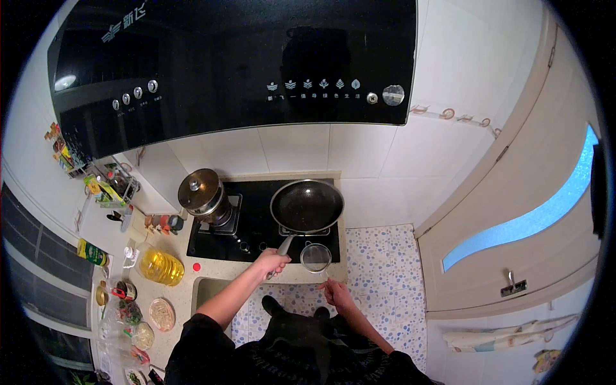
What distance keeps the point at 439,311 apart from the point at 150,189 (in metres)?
2.165

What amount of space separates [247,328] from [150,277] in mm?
950

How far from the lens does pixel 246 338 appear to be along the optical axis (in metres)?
1.183

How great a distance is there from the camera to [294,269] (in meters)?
0.814

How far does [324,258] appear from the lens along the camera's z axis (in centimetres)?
60.0

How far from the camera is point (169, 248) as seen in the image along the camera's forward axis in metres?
0.867

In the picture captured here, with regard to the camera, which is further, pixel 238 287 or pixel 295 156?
pixel 295 156

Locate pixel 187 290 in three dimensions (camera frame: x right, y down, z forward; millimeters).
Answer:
(-562, 495, 749)

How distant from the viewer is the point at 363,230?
173.8 cm

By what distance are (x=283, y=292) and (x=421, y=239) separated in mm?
1290

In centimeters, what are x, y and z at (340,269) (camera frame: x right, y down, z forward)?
(16.6, 35.8, 81.1)

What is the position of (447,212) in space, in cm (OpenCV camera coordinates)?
(103.8, 17.2, 114.7)

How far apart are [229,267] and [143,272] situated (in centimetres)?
44.8

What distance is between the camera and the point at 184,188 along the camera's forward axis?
763 mm

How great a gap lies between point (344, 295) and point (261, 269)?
0.259 m

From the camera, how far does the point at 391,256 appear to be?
1.556 metres

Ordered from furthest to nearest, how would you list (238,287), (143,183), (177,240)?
(177,240), (143,183), (238,287)

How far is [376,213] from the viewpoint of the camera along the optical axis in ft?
5.331

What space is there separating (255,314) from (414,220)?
1.643 meters

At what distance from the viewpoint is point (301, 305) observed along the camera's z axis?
1.363m

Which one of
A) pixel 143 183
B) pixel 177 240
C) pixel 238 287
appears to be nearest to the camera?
pixel 238 287

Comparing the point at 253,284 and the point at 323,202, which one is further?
the point at 323,202
